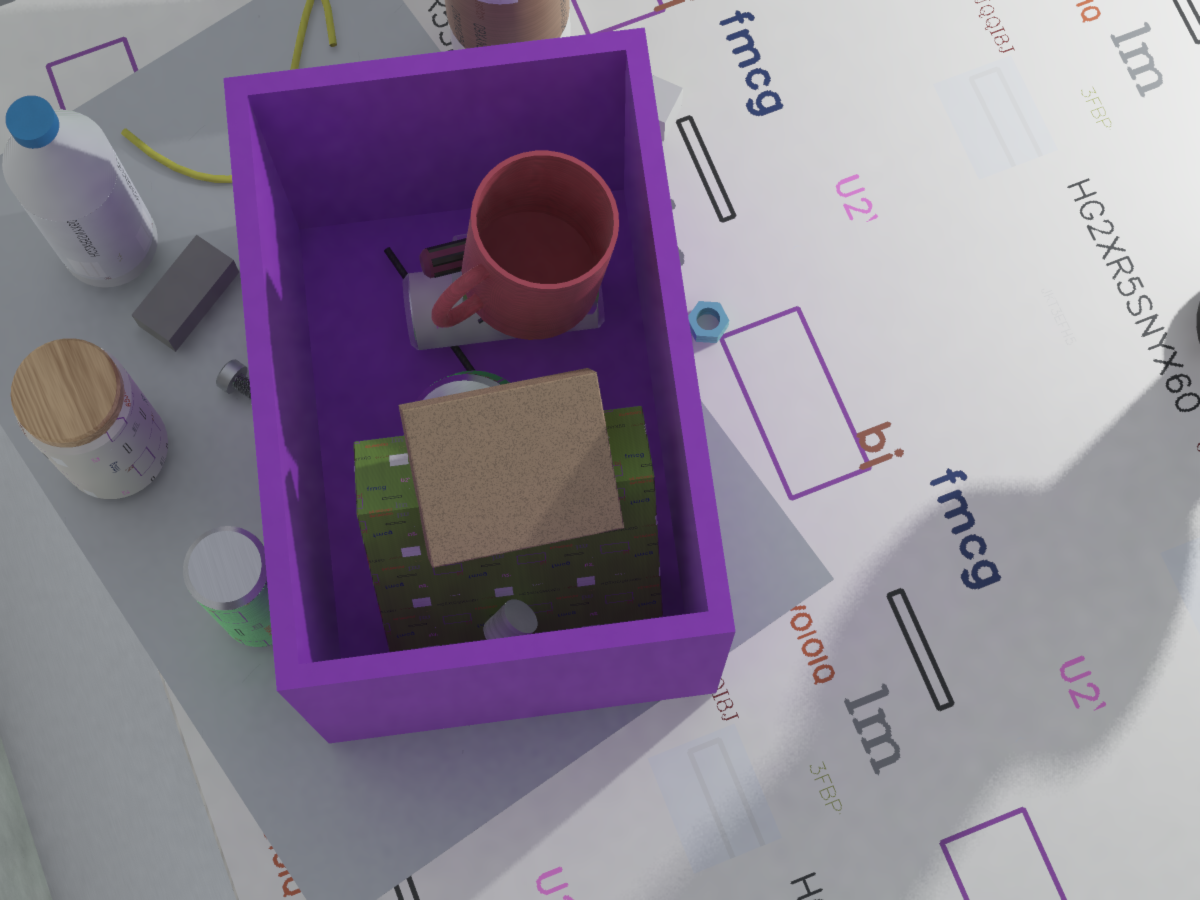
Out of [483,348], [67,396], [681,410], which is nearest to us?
[681,410]

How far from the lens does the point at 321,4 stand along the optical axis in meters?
1.505

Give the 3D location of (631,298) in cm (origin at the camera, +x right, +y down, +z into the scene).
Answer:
(2.2, -10.7, 143.8)

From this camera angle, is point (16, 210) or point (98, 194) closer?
point (98, 194)

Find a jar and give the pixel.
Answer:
[89,418]

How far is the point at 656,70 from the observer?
1.490 meters

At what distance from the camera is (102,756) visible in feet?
6.711

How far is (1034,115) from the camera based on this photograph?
1.478 m

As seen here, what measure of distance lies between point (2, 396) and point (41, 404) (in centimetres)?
16.0

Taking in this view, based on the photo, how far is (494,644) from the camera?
1151 millimetres

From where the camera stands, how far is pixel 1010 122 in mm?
1477

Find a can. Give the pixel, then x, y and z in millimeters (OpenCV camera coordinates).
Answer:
(231,582), at (-226, 81, 1250)

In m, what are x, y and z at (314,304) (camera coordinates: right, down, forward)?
(-0.201, -0.102, 1.438)

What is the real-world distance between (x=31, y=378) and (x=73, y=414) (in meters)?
0.037

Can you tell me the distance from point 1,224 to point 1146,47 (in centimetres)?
83.8

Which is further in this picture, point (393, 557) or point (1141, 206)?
point (1141, 206)

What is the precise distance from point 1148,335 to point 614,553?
43.4 centimetres

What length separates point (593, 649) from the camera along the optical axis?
1.150 meters

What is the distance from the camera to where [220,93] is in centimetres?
148.6
